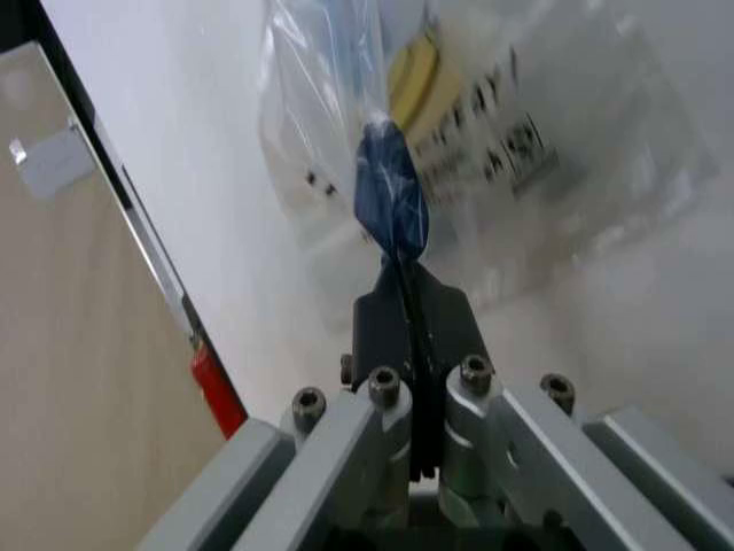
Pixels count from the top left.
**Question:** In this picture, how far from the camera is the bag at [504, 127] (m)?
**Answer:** ~0.316 m

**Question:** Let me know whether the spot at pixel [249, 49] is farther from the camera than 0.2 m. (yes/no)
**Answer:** yes

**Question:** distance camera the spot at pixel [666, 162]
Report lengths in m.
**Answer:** ~0.259 m

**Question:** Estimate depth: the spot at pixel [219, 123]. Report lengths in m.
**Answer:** ~0.606 m

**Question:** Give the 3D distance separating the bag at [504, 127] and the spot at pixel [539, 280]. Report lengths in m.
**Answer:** ~0.111 m

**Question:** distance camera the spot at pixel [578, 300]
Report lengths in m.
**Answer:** ~0.331 m

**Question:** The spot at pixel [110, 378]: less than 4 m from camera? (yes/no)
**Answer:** yes

